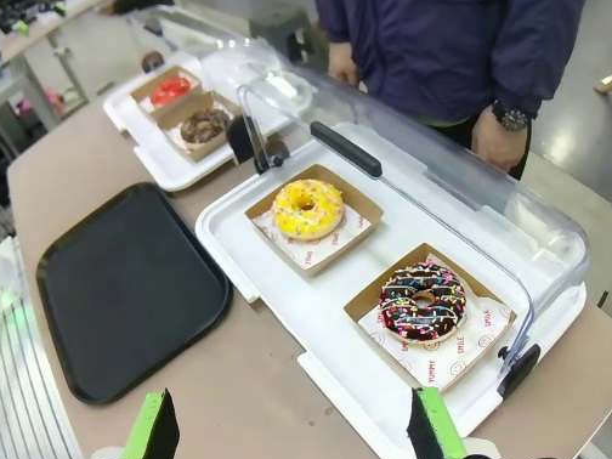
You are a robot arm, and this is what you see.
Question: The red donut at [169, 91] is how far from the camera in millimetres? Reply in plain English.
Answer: Somewhere near 872 mm.

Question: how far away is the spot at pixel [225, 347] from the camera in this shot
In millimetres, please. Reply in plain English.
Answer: That's 504 mm.

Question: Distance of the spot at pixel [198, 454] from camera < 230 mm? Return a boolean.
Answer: False

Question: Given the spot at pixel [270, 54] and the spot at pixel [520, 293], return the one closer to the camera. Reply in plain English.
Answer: Looks like the spot at pixel [520, 293].

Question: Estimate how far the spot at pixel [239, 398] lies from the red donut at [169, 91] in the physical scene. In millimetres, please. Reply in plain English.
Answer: roughly 668 mm

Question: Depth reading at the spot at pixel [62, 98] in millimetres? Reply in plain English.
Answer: Roughly 2815 mm from the viewpoint.

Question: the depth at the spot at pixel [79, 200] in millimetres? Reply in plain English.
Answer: That's 762 mm.

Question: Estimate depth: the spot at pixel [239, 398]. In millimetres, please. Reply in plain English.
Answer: 460 mm.

